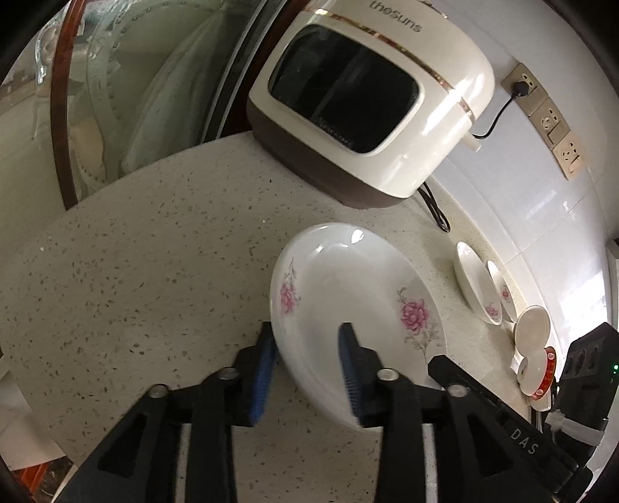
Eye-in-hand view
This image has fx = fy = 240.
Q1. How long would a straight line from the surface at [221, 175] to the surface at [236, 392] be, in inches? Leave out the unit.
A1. 6.4

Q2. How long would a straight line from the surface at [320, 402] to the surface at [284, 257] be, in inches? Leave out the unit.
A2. 3.0

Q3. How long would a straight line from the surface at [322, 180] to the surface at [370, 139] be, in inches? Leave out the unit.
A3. 2.6

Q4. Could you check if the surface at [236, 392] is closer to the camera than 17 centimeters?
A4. yes

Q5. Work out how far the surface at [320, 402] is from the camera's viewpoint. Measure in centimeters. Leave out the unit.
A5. 9.3

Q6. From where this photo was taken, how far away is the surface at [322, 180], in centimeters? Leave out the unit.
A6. 20.8

